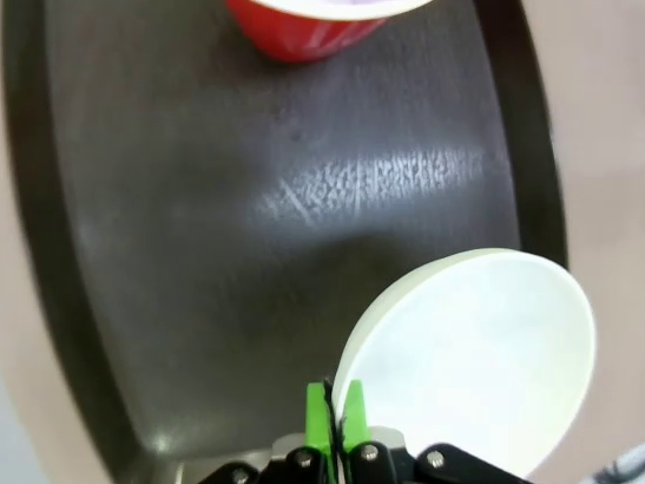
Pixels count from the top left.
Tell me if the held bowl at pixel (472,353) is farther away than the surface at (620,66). No.
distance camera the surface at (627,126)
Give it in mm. Somewhere near 238 mm.
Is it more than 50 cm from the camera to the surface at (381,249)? No.
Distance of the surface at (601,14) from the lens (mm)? Roughly 224 mm from the viewpoint.
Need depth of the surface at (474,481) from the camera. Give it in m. Roughly 0.081 m from the viewpoint.
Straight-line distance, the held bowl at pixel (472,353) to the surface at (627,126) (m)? 0.216 m or so.
